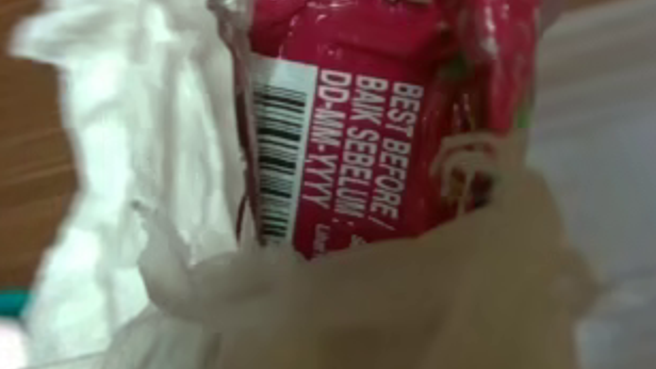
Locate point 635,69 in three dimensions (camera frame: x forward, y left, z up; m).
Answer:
(0.326, -0.136, 0.051)

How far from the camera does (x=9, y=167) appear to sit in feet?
1.149

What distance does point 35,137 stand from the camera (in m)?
0.352

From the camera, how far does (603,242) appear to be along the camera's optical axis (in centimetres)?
31.0

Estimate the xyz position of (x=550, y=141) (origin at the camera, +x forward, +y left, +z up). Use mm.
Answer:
(321, -99, 18)

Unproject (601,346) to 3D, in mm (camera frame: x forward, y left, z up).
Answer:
(302, -116, -70)

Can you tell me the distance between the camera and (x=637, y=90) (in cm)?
32.3

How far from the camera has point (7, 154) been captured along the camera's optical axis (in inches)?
13.85

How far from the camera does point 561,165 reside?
318 mm

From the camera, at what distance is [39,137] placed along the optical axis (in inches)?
13.86

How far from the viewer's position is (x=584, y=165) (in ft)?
1.043

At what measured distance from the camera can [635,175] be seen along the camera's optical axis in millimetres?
315
